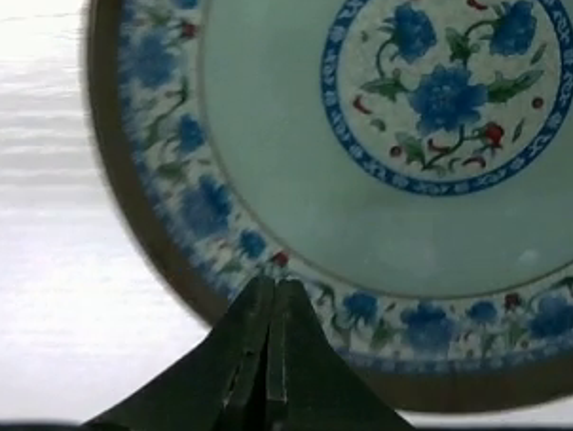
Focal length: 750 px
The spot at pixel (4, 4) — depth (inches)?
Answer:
approx. 6.3 in
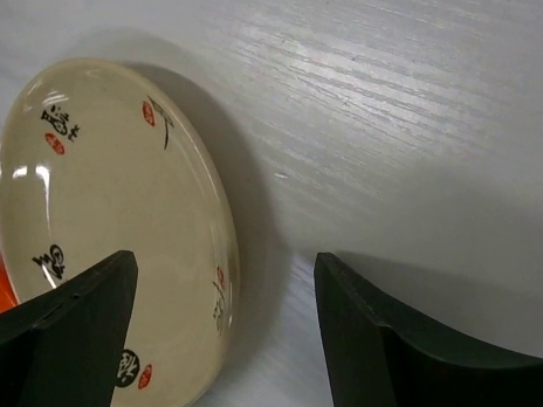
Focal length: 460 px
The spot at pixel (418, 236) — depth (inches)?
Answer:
approx. 5.3 in
